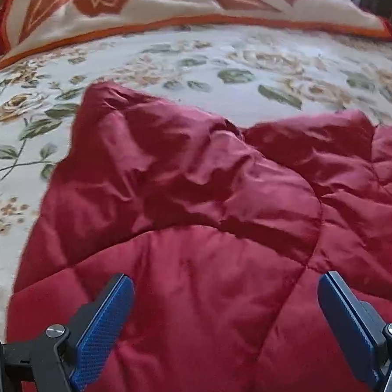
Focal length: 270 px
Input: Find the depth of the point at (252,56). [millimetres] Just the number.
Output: 642
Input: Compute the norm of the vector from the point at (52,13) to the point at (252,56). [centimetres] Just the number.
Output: 72.1
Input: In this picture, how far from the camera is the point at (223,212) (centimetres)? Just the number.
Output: 19.7
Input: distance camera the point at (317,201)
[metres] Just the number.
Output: 0.198
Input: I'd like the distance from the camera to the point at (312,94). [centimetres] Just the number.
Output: 53.9
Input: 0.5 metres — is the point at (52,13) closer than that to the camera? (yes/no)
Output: no
